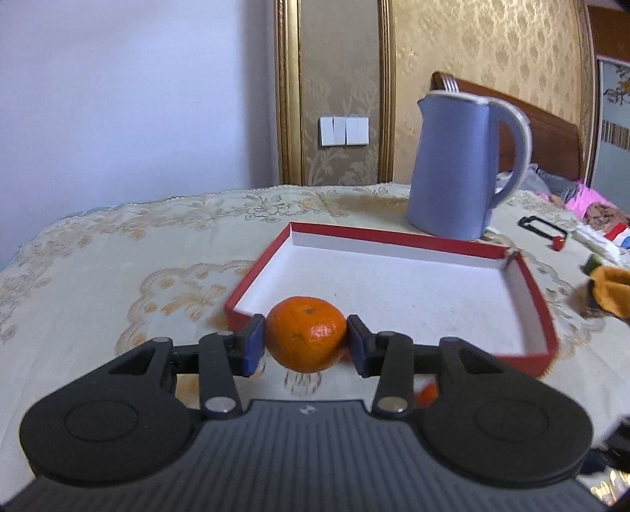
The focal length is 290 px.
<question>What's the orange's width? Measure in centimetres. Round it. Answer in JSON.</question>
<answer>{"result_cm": 4}</answer>
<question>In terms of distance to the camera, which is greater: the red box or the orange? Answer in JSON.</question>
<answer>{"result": "red box"}</answer>
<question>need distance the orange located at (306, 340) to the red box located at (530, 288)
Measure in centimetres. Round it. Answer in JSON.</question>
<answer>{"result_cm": 30}</answer>
